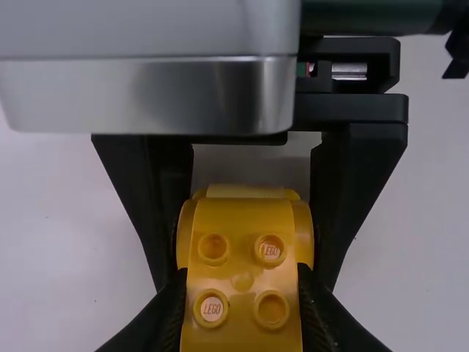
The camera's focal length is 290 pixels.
lateral and vertical gripper move to the studded yellow block near (242,275) (m) = left: 0.000; up: 0.011
distance from camera to the studded yellow block near (242,275) (m) = 0.082
